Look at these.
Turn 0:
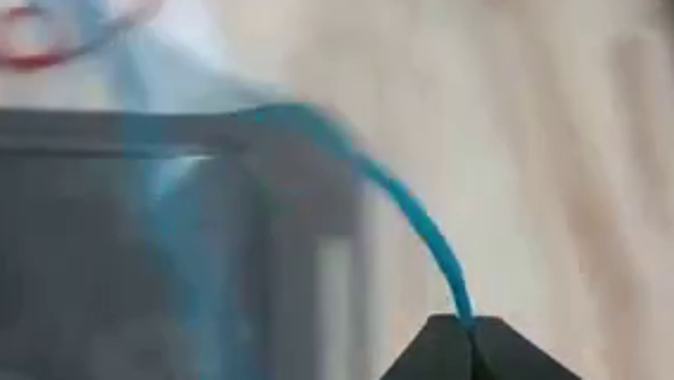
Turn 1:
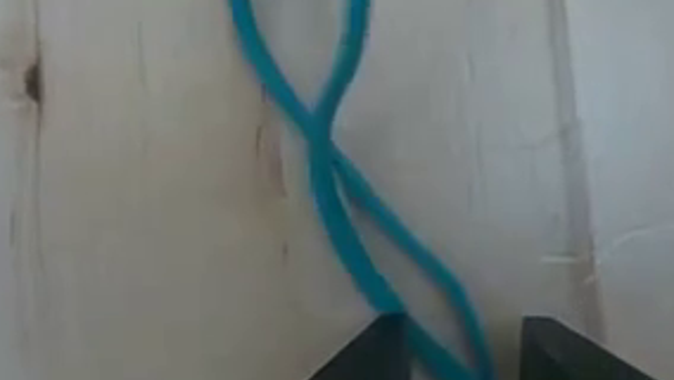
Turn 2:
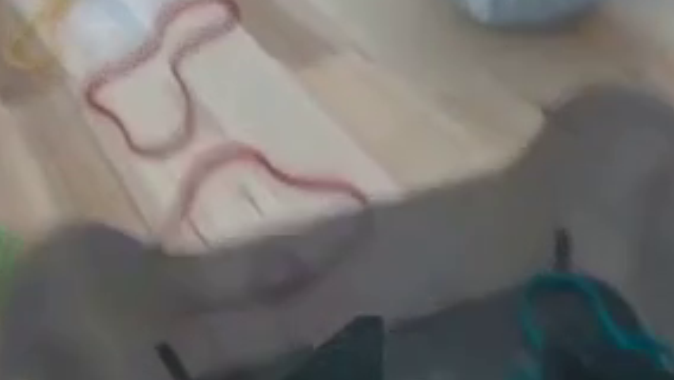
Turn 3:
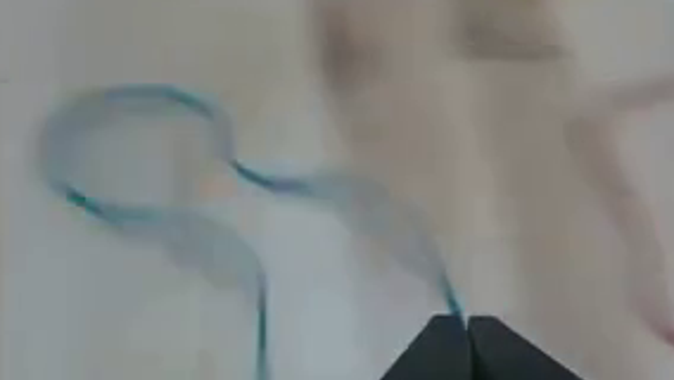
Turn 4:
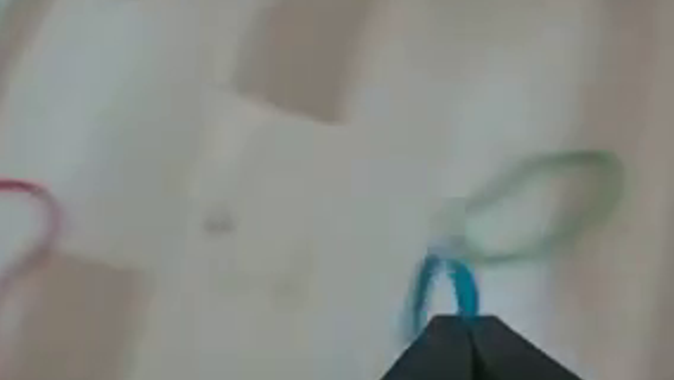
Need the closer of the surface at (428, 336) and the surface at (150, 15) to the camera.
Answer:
The surface at (428, 336)
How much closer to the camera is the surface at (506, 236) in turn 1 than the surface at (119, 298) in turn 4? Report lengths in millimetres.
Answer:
161 millimeters
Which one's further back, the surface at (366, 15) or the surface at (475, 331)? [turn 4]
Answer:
The surface at (366, 15)
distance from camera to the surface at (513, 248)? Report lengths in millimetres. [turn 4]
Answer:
289 millimeters
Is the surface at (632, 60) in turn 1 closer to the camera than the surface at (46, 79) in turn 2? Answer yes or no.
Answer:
Yes
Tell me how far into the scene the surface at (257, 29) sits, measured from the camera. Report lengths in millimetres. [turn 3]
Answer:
228 millimeters
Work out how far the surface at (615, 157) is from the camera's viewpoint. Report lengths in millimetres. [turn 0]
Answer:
358 millimeters
